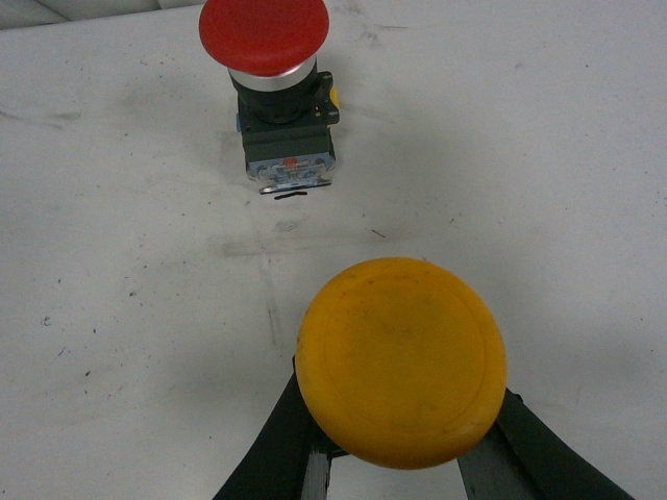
Query: Depth comparison between pixel x=70, y=332 and the red-capped button near x=266, y=63: which is farther?
Result: pixel x=70, y=332
Query: Need to know the nearer one: the yellow button near x=401, y=359 or pixel x=573, y=96.
Result: the yellow button near x=401, y=359
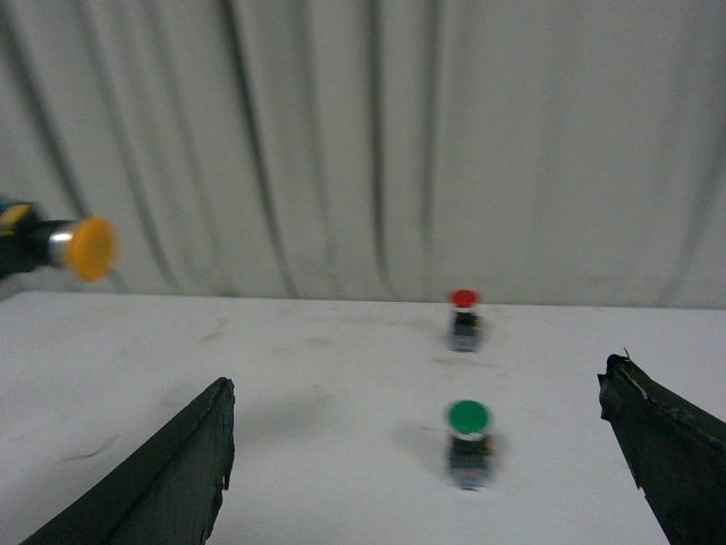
Query: Depth comparison between the yellow button near x=81, y=246 and pixel x=145, y=294: which is farther?
Result: pixel x=145, y=294
Query: Need to know the nearer one: pixel x=50, y=235 or pixel x=574, y=232.
Result: pixel x=50, y=235
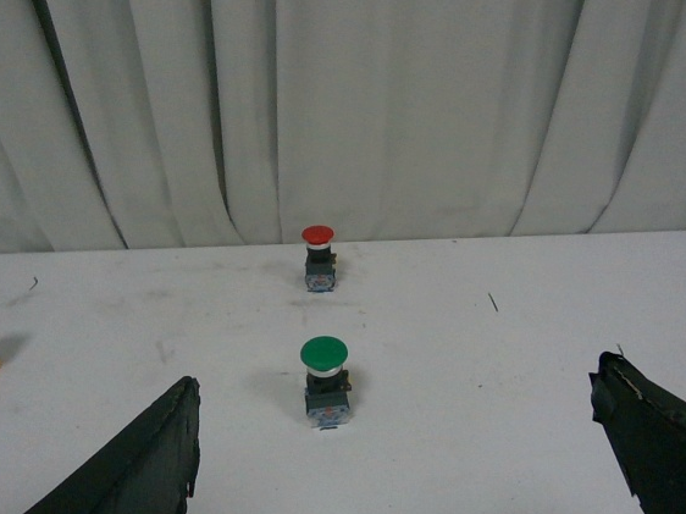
Query: Depth comparison between pixel x=112, y=342 and pixel x=420, y=454: which is farther?
Result: pixel x=112, y=342
Query: Need to know the nearer one: pixel x=331, y=161 or pixel x=1, y=370.
Result: pixel x=1, y=370
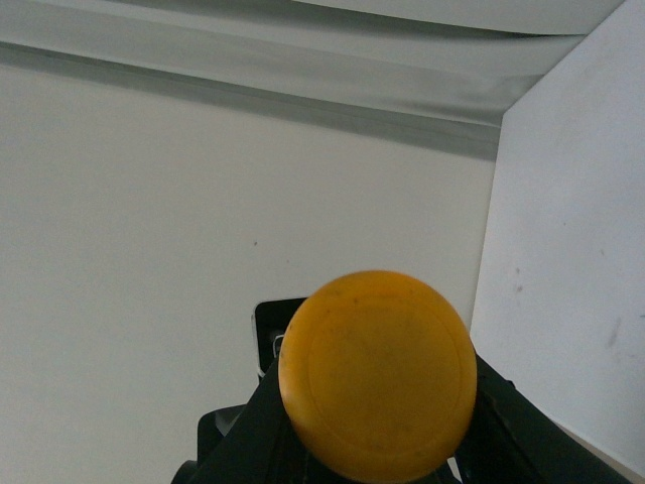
Query: Depth comparison between the button near x=379, y=375 and pixel x=563, y=356: which is farther?
Result: pixel x=563, y=356
Query: Need to know the nearer one: pixel x=304, y=228 or pixel x=500, y=325.
Result: pixel x=500, y=325
